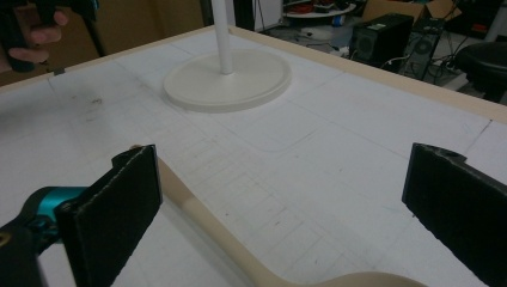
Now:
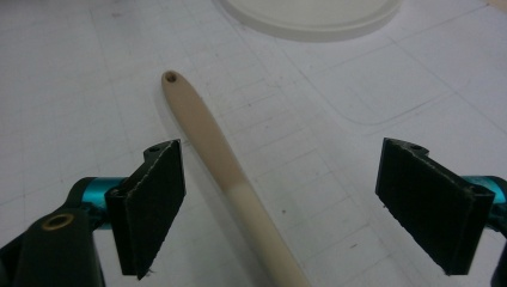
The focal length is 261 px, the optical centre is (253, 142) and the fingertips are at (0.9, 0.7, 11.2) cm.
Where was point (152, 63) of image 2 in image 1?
[120, 145]
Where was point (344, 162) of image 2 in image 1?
[265, 175]
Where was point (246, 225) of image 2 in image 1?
[200, 227]
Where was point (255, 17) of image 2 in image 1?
[193, 103]
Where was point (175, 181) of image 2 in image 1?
[148, 187]
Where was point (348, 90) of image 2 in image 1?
[262, 134]
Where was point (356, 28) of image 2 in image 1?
[262, 97]
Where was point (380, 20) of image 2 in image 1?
[278, 90]
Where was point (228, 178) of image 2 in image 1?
[182, 197]
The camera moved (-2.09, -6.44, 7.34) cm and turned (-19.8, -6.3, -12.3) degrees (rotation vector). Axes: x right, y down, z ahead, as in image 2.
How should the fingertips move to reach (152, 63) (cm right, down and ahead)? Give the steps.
Same point in image 1: (120, 145)
Lens distortion: small
Without the rotation = (120, 145) rotated by (19.8, 6.3, 12.3) degrees = (158, 27)
Shift in y = 27 - 63 = -36 px
Pixels from centre = 27 - 142 = -115 px
Depth = (focal length · move down - pixels from centre · move ahead) / shift = (261 · (-6.44) - (-115) · 7.34) / (-36) = (-1680.84 - (-844.1)) / (-36) = -836.74 / (-36) = 23.2 cm
Right of the camera = (x - centre x) · depth / focal length = (152 - 253) · 23.2 / 261 = -9.0 cm
Down from the camera = (y - centre y) · depth / focal length = (63 - 142) · 23.2 / 261 = -7.0 cm
From the fingertips = (right, down, depth) - fingertips = (-9.0, -7.0, 23.2) - (0.9, 0.7, 11.2) = (-9.9, -7.7, 12.0) cm
Between the fingers? no
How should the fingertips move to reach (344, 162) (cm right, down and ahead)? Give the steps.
Same point in image 1: (265, 175)
Lens distortion: small
Without the rotation = (265, 175) rotated by (19.8, 6.3, 12.3) degrees = (297, 89)
Shift in y = 89 - 162 = -73 px
Pixels from centre = 89 - 142 = -53 px
Depth = (focal length · move down - pixels from centre · move ahead) / shift = (261 · (-6.44) - (-53) · 7.34) / (-73) = (-1680.84 - (-389.02)) / (-73) = -1291.82 / (-73) = 17.7 cm
Right of the camera = (x - centre x) · depth / focal length = (344 - 253) · 17.7 / 261 = 6.2 cm
Down from the camera = (y - centre y) · depth / focal length = (162 - 142) · 17.7 / 261 = 1.4 cm
From the fingertips = (right, down, depth) - fingertips = (6.2, 1.4, 17.7) - (0.9, 0.7, 11.2) = (5.3, 0.7, 6.5) cm
Between the fingers? no
